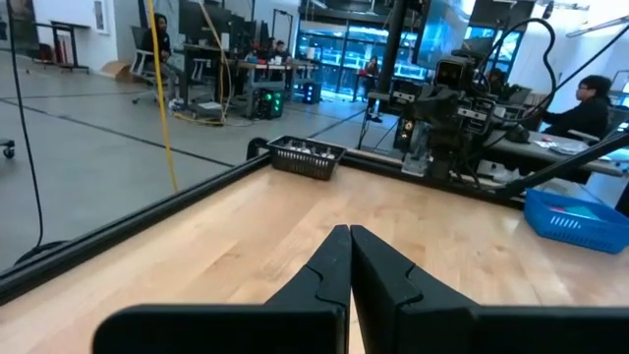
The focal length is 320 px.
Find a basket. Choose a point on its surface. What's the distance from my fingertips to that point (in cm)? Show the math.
Where the fingertips would meet: pixel (346, 236), depth ≈ 11.0 cm
Basket: pixel (300, 162), depth ≈ 66.1 cm
Ahead = object depth - fingertip depth = 66.1 - 11.0 = 55.1 cm
Right of the fingertips ≈ -4.5 cm
Down from the fingertips ≈ -5.6 cm
Total distance = √(ahead² + right² + down²) = √(55.1² + (-4.5)² + (-5.6)²) = 55.6 cm
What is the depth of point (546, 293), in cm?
40.8
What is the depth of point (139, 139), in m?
3.09
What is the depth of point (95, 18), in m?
4.97
